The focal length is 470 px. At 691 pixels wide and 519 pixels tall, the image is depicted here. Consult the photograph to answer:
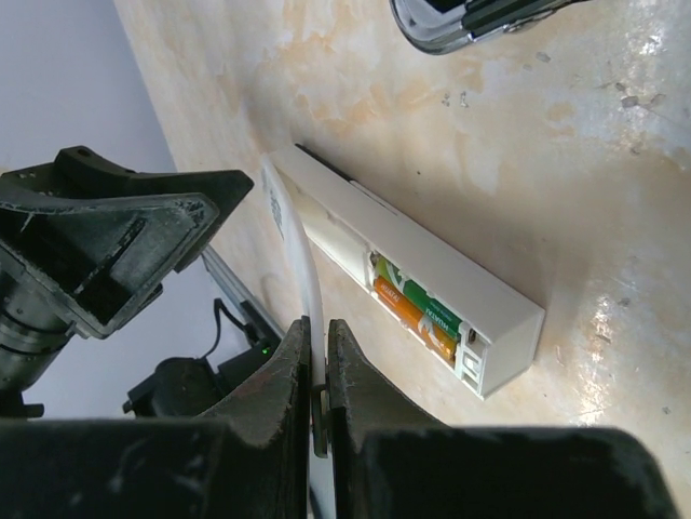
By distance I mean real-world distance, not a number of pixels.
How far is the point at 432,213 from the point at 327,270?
0.13 metres

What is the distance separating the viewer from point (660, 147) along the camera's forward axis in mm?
93

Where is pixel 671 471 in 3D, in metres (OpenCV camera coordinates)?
(0.086, 0.056, 0.124)

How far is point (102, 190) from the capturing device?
0.904 ft

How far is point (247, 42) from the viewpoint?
0.24 meters

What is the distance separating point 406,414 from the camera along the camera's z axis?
0.07 m

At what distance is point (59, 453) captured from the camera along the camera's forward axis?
32 mm

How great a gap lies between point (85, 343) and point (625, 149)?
0.78m

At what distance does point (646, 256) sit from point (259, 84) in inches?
8.32

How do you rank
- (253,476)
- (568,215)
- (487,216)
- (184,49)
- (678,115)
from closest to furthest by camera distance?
(253,476) → (678,115) → (568,215) → (487,216) → (184,49)

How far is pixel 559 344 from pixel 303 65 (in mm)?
151

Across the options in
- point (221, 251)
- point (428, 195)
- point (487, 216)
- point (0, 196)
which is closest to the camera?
point (487, 216)

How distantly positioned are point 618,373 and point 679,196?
5.5 cm

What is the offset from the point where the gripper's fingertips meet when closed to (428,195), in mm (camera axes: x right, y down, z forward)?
(36, -44, 17)

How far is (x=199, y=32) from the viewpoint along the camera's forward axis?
30.6cm

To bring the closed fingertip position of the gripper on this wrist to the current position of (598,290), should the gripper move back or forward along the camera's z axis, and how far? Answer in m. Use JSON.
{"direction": "back", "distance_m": 0.029}

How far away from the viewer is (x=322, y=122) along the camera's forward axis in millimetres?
211

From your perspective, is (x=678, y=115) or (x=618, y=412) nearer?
(x=678, y=115)

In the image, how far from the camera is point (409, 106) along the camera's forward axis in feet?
0.50

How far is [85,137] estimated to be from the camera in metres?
0.60

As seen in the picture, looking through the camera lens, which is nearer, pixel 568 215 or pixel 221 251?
pixel 568 215

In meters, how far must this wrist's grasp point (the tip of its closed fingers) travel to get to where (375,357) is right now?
0.14

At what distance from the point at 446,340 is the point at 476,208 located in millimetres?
43

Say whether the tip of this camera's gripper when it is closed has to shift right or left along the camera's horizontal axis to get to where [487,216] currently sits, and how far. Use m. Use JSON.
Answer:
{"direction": "right", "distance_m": 0.050}

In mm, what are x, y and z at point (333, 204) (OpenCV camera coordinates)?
(-5, -22, 188)

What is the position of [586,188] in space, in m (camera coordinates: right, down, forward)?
(0.057, -0.017, 0.111)

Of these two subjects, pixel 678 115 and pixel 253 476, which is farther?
pixel 678 115
